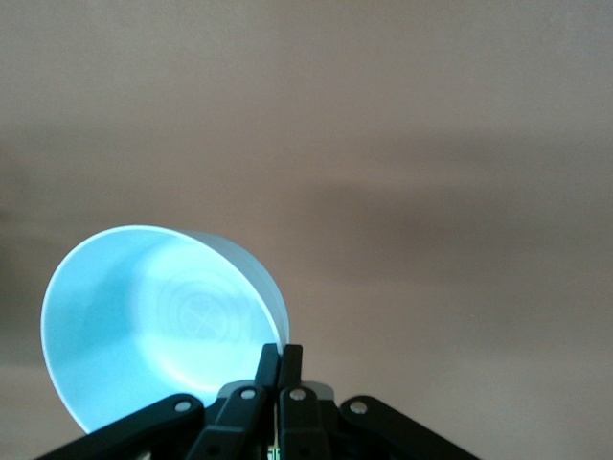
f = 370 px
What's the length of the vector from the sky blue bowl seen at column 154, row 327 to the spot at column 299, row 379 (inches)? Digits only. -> 4.1
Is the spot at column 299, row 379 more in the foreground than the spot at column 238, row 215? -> Yes.
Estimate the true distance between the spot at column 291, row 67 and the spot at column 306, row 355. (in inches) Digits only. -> 15.5
